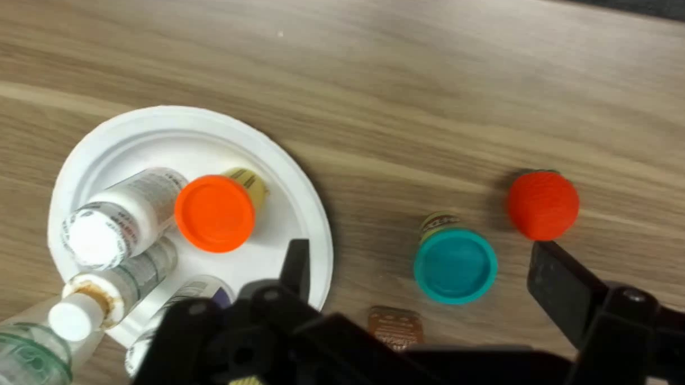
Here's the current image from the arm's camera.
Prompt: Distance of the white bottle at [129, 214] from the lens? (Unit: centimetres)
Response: 25.2 cm

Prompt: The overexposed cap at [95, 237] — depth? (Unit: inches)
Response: 9.5 in

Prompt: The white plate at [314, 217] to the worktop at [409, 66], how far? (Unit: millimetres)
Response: 123 mm

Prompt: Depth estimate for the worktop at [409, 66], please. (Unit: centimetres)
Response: 27.8 cm

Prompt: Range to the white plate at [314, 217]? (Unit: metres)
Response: 0.296 m

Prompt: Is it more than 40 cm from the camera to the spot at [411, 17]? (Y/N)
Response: N

